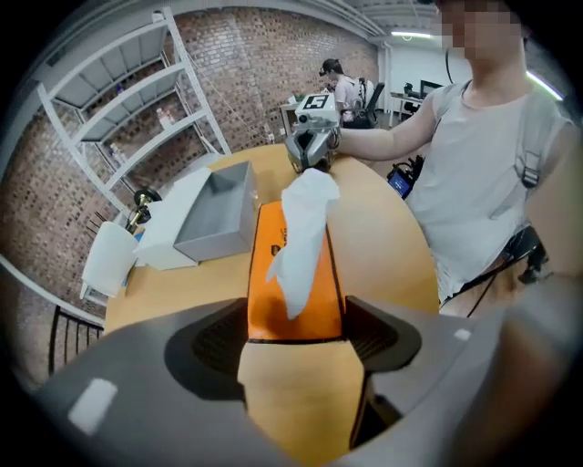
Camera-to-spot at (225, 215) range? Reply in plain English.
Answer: Relative to the camera, the spot at (225, 215) sits at a depth of 11.5 in.
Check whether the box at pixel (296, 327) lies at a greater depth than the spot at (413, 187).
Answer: no
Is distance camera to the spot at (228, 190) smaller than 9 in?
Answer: no
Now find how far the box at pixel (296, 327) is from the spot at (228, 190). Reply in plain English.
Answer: distance from the spot at (228, 190) to the box at pixel (296, 327) is roughly 14.3 in
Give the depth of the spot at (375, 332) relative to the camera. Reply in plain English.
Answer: From the lens, the spot at (375, 332) is about 2.6 in away.
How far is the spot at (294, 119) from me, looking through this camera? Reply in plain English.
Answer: In this image, the depth of the spot at (294, 119) is roughly 70.7 in.
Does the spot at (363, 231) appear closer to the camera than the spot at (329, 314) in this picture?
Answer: no
